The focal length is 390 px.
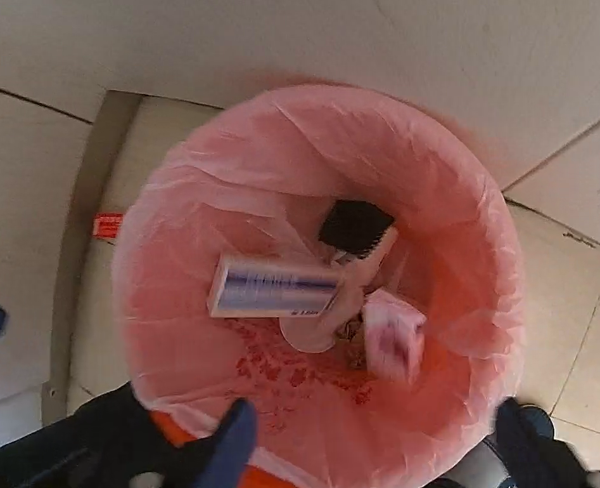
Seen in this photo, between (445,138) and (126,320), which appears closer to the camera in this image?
(445,138)

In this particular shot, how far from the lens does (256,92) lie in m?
0.364

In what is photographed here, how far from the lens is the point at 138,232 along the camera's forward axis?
292mm

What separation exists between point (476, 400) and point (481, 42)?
0.213 m

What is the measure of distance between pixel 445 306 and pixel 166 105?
54.2cm

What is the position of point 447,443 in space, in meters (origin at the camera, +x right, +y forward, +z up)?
(0.096, 0.223, -0.133)

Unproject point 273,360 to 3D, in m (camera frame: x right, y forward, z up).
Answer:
(-0.033, 0.439, -0.133)

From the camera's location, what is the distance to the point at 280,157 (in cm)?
32.8

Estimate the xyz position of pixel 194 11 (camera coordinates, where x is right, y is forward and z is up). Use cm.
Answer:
(-7.2, 21.0, 14.8)

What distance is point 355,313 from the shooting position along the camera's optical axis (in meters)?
0.454

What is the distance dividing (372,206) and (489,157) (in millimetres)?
179

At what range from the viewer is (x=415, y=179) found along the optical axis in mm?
307

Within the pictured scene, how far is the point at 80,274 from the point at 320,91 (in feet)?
1.937

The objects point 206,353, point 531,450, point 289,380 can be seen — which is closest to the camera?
point 531,450

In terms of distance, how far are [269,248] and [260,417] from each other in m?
0.189

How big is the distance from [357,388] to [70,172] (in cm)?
52.5

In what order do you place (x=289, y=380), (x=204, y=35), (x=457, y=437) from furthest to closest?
(x=289, y=380) → (x=204, y=35) → (x=457, y=437)

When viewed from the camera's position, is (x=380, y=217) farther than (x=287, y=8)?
Yes

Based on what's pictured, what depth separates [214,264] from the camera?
39.9cm

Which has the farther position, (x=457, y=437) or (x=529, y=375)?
(x=529, y=375)

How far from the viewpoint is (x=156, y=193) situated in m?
0.289

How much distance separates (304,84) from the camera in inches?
11.48

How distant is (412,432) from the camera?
259 mm
